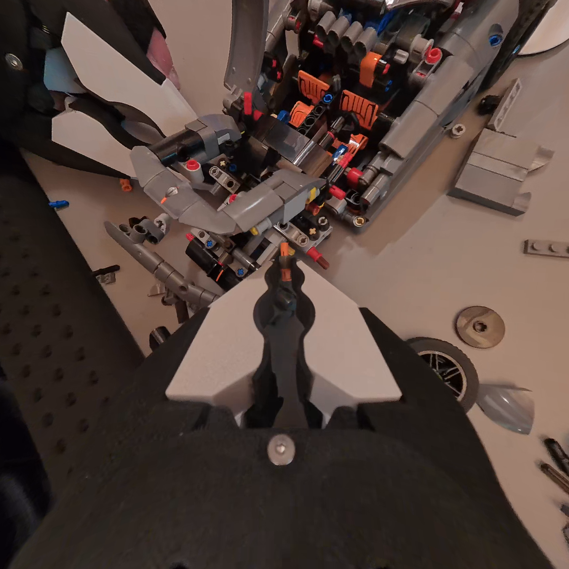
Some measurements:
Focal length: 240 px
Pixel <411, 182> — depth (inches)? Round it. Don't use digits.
Six inches.
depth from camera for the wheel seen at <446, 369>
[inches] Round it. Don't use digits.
Five inches.
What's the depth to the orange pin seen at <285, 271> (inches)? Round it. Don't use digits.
Five inches.
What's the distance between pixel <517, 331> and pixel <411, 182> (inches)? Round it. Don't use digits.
Four inches.
